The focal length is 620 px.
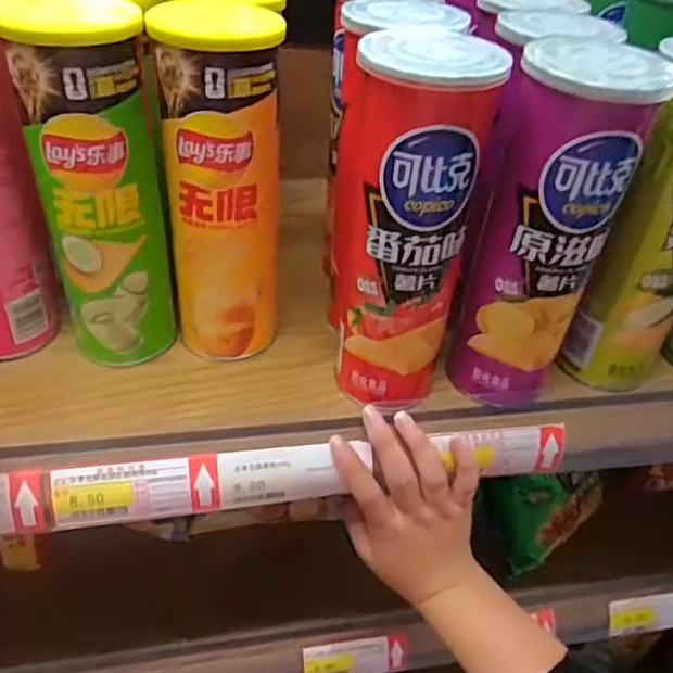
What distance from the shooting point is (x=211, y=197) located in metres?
0.348

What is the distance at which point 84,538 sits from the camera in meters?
0.686

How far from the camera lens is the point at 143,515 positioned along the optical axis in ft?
1.217

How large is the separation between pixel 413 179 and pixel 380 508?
0.204m

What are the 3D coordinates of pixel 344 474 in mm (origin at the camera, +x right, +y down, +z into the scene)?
(5, 84, 379)

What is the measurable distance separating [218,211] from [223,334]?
0.310ft

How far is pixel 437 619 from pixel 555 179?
279 mm

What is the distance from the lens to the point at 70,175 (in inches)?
12.84

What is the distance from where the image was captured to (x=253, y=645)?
0.555 m

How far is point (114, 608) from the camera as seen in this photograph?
690 millimetres

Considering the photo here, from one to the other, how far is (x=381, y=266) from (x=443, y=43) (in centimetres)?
11.2

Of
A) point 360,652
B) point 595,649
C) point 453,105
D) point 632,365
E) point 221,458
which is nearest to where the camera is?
point 453,105

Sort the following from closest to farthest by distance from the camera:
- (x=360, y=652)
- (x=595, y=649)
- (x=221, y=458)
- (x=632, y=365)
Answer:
(x=221, y=458) < (x=632, y=365) < (x=360, y=652) < (x=595, y=649)

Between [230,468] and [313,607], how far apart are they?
0.479 m

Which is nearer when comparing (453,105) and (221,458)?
(453,105)

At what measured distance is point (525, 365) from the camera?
0.385m

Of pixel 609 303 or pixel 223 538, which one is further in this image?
pixel 223 538

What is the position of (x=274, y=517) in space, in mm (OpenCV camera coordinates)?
(-62, 179, 615)

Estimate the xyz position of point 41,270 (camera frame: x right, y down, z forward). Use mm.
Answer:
(-191, -42, 402)

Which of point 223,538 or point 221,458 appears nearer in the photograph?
point 221,458

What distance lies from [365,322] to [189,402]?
131 mm

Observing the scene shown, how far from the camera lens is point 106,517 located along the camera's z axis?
1.207ft

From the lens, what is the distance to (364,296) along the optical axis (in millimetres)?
352
